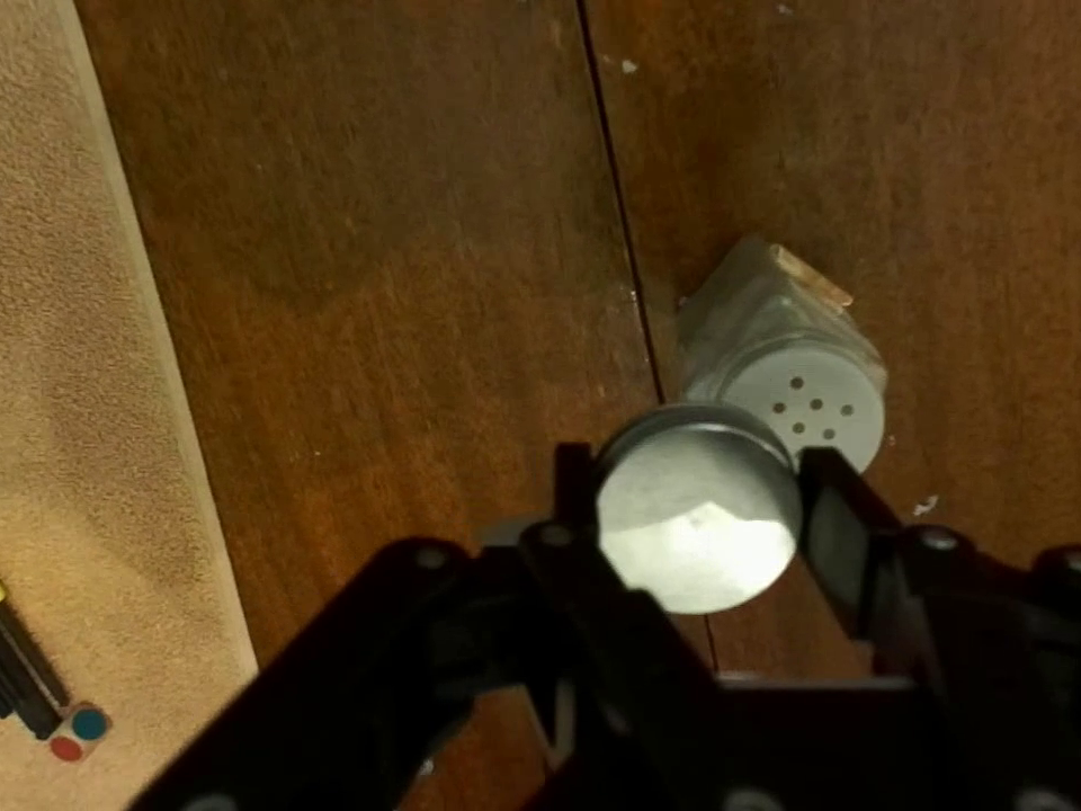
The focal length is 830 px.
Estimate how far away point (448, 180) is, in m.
0.292
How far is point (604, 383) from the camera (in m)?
0.315
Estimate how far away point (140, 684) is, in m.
0.396
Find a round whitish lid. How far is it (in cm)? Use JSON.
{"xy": [803, 386], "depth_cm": 19.9}
